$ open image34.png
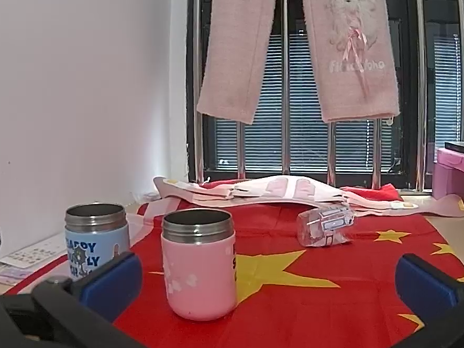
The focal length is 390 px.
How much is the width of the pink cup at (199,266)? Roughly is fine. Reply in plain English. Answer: About 0.08 meters.
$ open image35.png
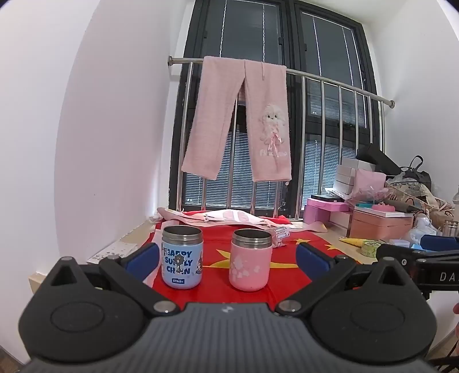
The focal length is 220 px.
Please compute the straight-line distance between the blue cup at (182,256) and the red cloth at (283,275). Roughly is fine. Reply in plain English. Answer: Roughly 0.25 meters.
